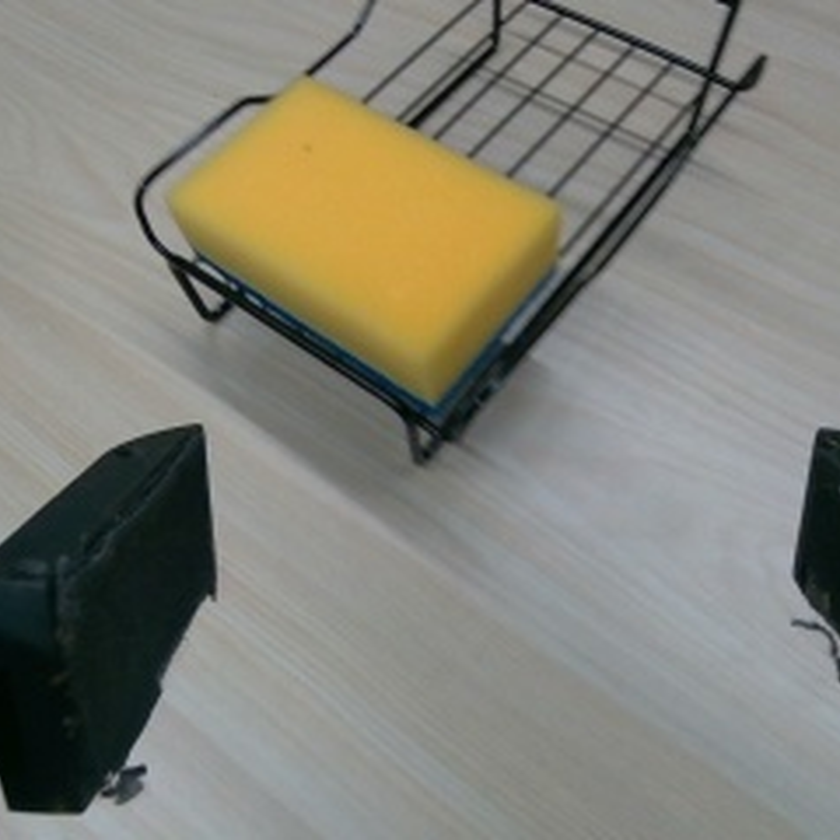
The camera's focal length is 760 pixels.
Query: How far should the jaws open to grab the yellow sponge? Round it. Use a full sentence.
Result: The width of the yellow sponge is 7 cm.
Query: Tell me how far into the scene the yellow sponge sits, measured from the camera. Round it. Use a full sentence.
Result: Along the camera's viewing axis, the yellow sponge is 23 cm out.
